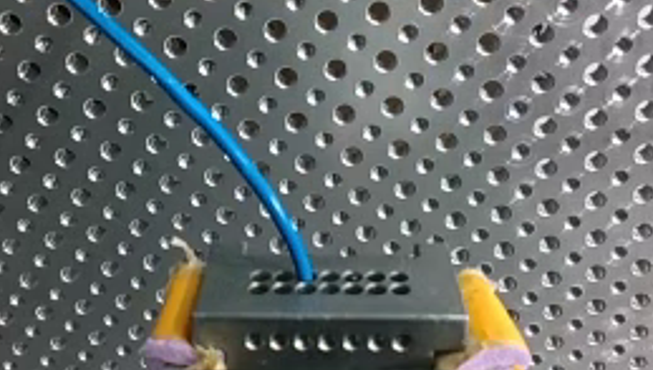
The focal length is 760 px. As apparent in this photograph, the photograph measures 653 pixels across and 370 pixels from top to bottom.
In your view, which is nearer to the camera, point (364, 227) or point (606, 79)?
point (606, 79)

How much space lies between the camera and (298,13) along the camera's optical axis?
0.289 meters

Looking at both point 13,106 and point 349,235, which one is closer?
point 13,106

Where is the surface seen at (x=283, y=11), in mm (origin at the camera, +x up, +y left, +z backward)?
(66, 16, -288)

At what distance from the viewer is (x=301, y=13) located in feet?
0.947

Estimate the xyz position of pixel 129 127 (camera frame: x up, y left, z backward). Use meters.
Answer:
(0.024, 0.083, -0.318)

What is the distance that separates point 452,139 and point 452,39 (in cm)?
4.6

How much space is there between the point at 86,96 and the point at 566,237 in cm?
21.5

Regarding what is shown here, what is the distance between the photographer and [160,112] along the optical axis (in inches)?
12.23

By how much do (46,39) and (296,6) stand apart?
0.099 m

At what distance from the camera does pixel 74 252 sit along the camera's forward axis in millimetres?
349

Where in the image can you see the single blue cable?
[167,81]

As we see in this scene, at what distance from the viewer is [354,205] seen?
1.093 ft

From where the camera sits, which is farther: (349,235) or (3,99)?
(349,235)

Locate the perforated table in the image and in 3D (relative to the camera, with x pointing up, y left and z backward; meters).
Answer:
(601, 109), at (0.031, -0.111, -0.309)

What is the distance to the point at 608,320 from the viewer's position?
36.6cm

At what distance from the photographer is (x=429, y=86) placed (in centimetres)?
30.4

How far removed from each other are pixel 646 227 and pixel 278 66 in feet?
0.591

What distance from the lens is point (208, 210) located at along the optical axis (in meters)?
0.335
